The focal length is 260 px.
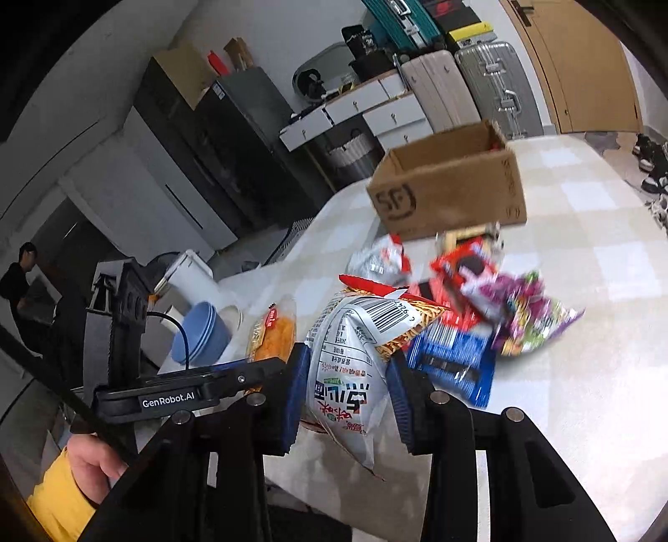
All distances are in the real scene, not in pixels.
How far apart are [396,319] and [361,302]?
0.018m

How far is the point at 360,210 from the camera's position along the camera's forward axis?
538 millimetres

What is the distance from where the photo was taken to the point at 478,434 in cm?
6.0

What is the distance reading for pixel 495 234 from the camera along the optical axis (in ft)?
0.871

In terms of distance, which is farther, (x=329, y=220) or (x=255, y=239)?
(x=255, y=239)

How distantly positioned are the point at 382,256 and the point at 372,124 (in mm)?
1438

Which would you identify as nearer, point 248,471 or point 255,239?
point 248,471

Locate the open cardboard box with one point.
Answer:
[451,192]

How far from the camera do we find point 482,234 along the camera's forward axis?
0.908ft

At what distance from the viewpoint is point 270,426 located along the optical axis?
6.5 cm

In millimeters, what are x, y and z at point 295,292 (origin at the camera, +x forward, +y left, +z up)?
(439, 87, -7)

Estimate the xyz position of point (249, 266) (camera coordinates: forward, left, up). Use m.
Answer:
(1.995, 0.794, 0.184)

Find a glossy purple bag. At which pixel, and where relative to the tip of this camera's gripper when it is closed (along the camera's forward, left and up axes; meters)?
(530,317), offset (0.031, -0.142, 0.014)

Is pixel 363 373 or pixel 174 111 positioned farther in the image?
pixel 174 111

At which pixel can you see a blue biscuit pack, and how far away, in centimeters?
[455,363], 18.2 centimeters

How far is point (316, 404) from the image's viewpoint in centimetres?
10.2

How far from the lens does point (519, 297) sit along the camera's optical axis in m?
0.177

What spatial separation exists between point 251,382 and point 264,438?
86 mm

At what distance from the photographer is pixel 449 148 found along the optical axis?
36.1 cm

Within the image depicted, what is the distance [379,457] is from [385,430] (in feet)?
0.085
